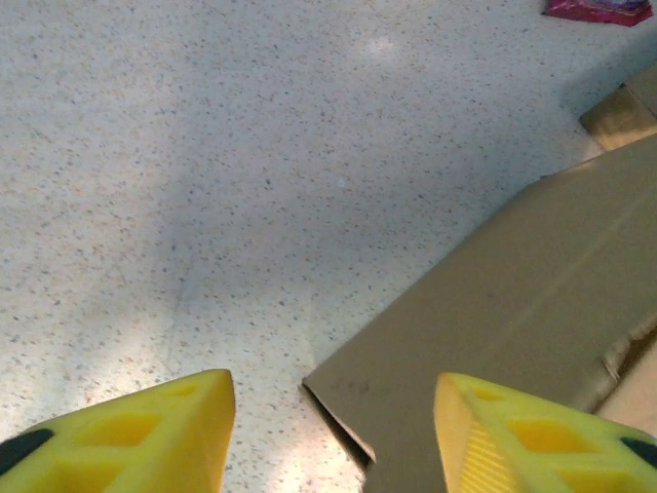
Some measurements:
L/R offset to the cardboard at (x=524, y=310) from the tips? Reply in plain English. Roughly 4 in right for the cardboard at (x=524, y=310).
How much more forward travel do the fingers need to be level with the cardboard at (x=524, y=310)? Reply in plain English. Roughly 3 in.
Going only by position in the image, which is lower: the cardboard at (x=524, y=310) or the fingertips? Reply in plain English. In the image, the fingertips appear lower than the cardboard at (x=524, y=310).
